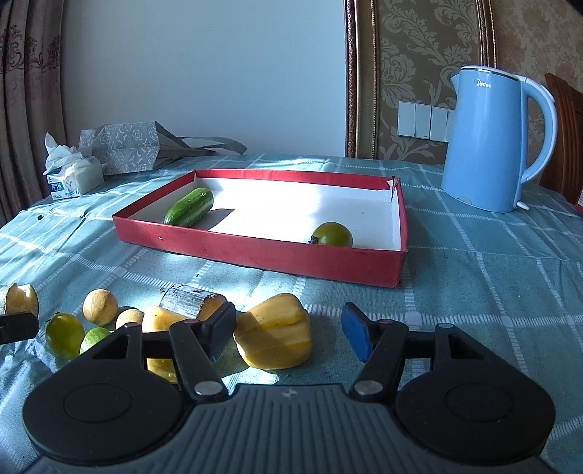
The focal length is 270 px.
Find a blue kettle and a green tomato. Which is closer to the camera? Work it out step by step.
Blue kettle: at (492, 142), depth: about 31.2 cm
Green tomato: at (333, 235), depth: about 22.7 cm
Comparison: 22.7 < 31.2
Answer: green tomato
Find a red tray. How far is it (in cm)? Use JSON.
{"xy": [255, 252], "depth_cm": 22.6}
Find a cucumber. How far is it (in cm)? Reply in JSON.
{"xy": [190, 212], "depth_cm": 29.4}
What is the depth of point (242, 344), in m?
0.148
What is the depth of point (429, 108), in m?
0.553
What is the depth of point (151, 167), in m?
0.537
